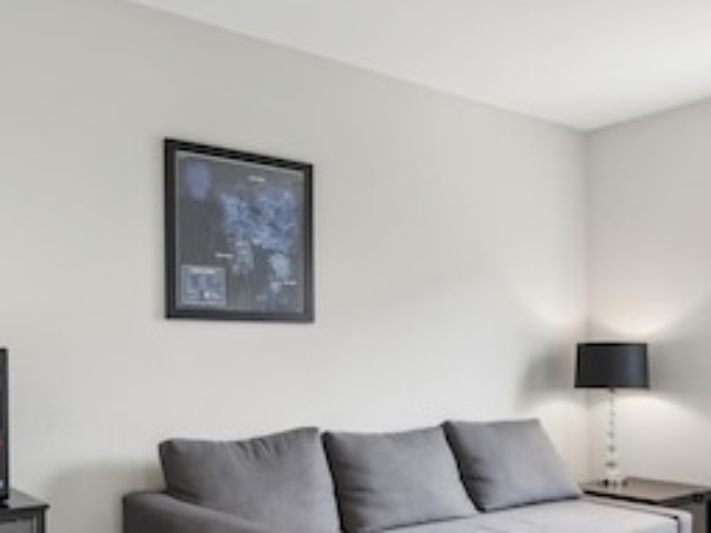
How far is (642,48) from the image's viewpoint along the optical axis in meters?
3.75

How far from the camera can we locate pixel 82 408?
2.89 meters

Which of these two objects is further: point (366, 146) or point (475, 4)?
point (366, 146)

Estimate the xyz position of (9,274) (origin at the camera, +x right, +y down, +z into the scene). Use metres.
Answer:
(-1.21, 0.04, 2.81)

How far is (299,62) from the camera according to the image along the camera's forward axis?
3707 millimetres

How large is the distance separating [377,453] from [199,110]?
161cm

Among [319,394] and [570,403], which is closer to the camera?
[319,394]

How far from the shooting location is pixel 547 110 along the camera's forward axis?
464 cm

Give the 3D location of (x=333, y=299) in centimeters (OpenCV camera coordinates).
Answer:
(-10, 17, 370)

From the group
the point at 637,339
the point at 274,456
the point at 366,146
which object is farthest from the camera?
the point at 637,339

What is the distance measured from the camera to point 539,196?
474 centimetres

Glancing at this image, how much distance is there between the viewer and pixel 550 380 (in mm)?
4670

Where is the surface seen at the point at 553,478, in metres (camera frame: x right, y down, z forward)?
(1.00, 1.08, 3.90)

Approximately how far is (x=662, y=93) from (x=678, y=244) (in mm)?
810

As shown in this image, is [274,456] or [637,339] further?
[637,339]

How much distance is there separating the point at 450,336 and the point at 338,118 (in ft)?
4.07

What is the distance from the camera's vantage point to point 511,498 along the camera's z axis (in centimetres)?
370

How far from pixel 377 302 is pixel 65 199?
1545mm

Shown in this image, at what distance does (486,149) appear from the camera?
449 cm

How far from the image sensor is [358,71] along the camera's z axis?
393 cm

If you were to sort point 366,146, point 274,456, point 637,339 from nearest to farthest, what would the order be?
point 274,456 < point 366,146 < point 637,339

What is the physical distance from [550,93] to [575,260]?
1071 millimetres

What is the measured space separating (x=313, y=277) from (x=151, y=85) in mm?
1040
